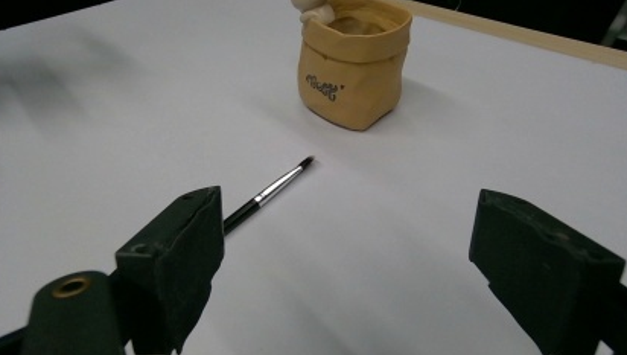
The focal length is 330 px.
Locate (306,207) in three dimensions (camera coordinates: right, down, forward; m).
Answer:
(-0.004, 0.020, 0.212)

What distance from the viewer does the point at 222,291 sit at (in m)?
0.177

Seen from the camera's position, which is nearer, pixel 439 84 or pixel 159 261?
pixel 159 261

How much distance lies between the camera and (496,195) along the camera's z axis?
8.8 cm

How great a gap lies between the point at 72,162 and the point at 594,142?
1.297 feet

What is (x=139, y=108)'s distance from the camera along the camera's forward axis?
30.6 centimetres

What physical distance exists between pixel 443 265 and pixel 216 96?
0.795 feet

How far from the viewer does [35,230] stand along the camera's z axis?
215mm

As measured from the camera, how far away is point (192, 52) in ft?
1.248

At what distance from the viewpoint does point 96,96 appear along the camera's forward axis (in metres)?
0.325

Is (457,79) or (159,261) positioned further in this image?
(457,79)

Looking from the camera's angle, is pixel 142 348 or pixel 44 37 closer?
pixel 142 348

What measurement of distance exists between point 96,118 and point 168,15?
24.0 cm

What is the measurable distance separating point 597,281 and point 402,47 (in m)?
0.196

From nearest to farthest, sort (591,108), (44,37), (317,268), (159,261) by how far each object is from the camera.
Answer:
(159,261) < (317,268) < (591,108) < (44,37)

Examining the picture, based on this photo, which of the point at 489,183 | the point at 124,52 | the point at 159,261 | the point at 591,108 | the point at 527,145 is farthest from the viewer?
the point at 124,52

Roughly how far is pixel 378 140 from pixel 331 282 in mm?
120

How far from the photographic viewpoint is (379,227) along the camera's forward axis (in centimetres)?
19.8

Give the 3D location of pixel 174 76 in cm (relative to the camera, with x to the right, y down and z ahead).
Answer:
(-14.4, -10.4, 34.2)

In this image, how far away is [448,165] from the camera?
22.9 centimetres

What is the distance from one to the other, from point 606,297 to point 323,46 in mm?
205

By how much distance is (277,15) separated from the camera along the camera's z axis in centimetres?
43.7

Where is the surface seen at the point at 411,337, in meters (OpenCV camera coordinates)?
(0.046, 0.075, 0.154)
